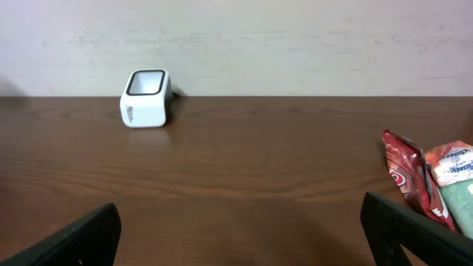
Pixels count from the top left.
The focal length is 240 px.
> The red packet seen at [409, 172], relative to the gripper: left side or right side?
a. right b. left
a
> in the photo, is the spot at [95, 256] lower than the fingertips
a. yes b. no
a
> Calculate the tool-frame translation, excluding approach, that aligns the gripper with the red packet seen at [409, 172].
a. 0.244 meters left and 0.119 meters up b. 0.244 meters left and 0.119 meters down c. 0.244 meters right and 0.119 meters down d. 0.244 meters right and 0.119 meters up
c
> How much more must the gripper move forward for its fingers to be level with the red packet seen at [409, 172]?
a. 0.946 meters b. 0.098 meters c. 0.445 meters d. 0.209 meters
d
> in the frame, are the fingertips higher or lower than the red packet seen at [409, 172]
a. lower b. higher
a
